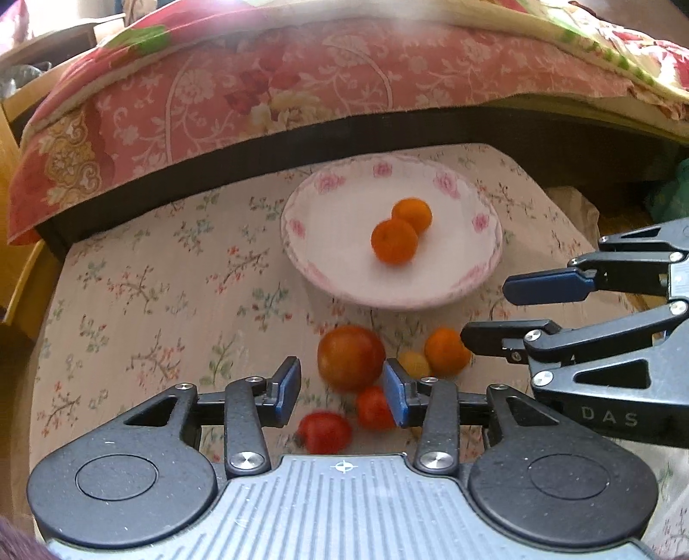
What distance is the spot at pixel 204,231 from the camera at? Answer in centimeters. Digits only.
30.3
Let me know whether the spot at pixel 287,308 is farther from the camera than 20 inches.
no
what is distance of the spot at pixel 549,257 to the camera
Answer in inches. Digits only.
10.3
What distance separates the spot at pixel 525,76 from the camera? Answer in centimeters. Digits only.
31.6
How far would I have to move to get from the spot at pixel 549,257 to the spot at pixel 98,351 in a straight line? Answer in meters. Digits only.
0.426
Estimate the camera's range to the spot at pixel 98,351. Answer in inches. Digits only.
8.8
